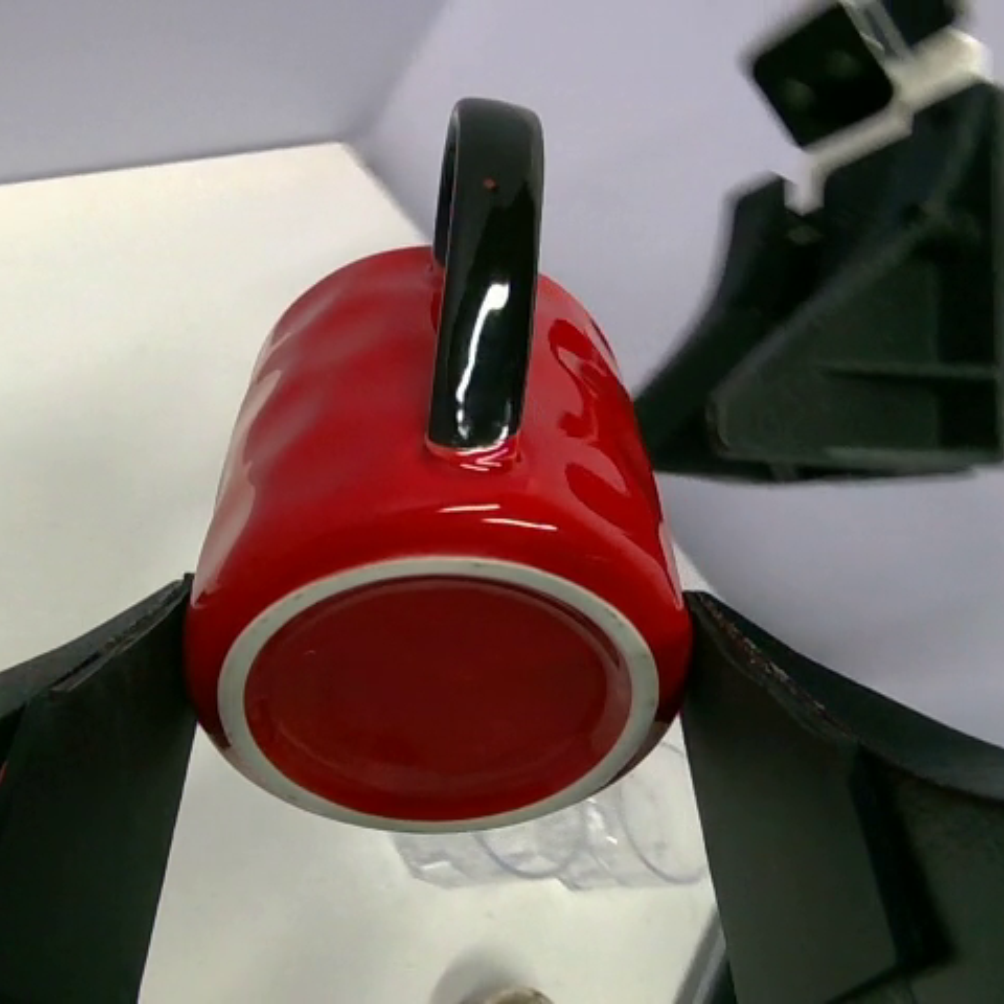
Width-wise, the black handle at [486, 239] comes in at 0.5 inches.
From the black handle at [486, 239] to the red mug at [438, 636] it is 2.2 inches.
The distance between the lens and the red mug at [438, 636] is 4.7 inches.
